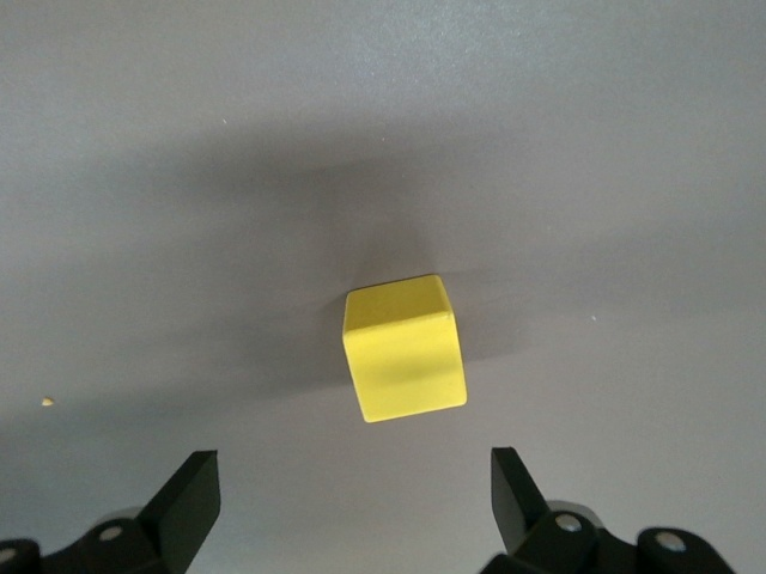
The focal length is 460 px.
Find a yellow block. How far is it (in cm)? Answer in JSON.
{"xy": [400, 328], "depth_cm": 19.5}
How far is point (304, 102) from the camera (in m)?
0.206
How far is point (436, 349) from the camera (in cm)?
19.8
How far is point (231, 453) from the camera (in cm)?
28.0
